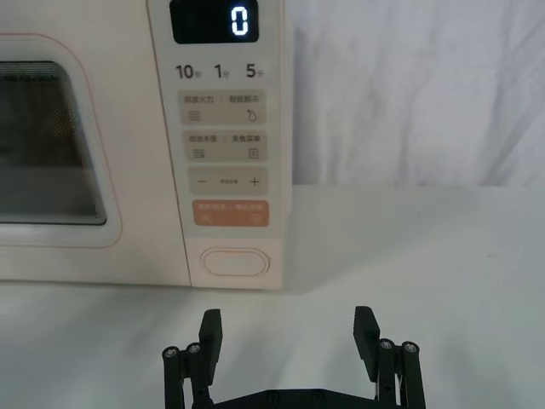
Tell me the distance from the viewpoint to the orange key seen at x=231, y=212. 10.1 inches
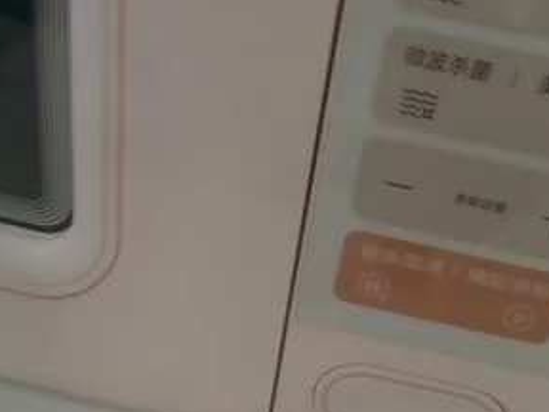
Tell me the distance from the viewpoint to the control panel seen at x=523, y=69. 6.3 inches
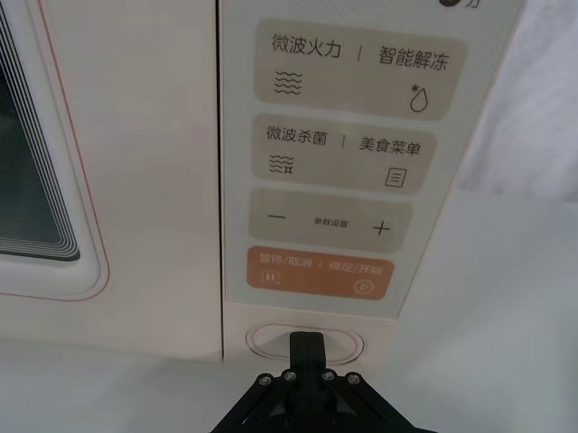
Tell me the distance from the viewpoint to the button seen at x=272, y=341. 6.8 inches
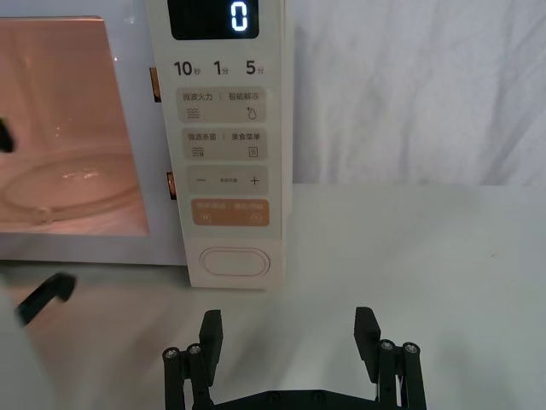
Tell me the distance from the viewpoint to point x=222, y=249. 10.6 inches
